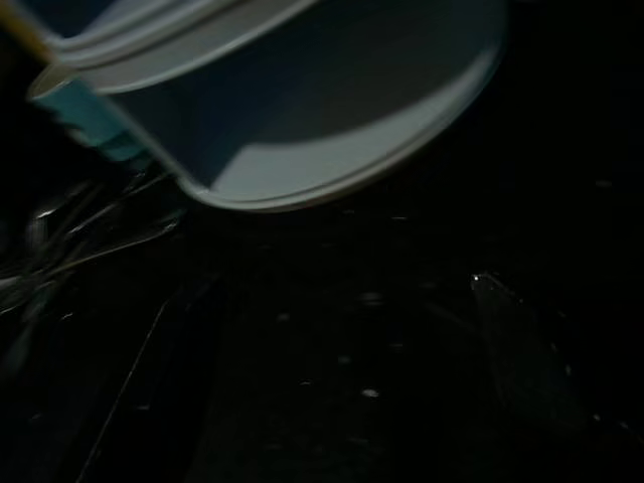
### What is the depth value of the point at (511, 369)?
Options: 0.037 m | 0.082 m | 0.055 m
0.082 m

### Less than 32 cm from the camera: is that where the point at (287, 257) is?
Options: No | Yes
Yes

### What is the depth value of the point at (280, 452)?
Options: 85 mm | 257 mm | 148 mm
148 mm

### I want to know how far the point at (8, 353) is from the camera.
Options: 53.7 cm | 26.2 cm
26.2 cm

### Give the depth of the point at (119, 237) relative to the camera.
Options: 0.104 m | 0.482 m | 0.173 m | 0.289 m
0.289 m

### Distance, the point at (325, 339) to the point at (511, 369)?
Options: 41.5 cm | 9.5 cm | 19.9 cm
9.5 cm

